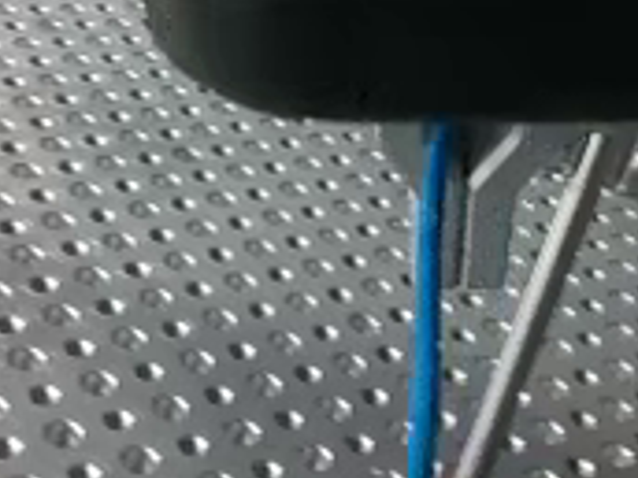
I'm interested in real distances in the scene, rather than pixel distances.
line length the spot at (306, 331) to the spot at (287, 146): 10.7 centimeters
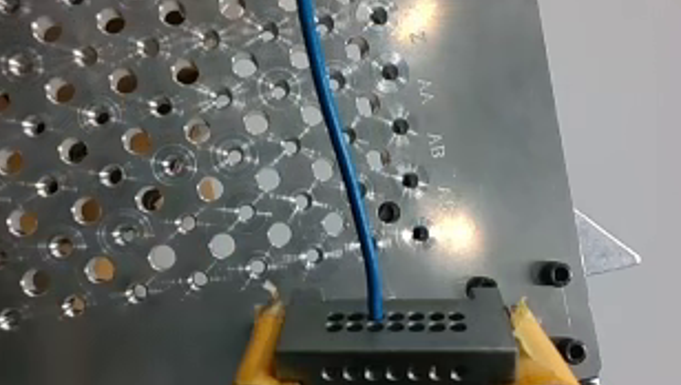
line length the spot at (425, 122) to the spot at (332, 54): 4.1 centimeters
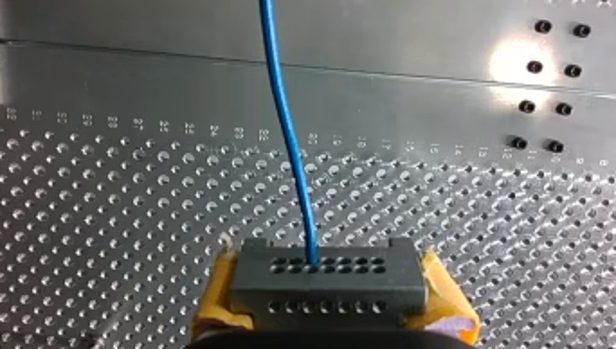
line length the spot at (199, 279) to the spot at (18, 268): 15.4 centimeters
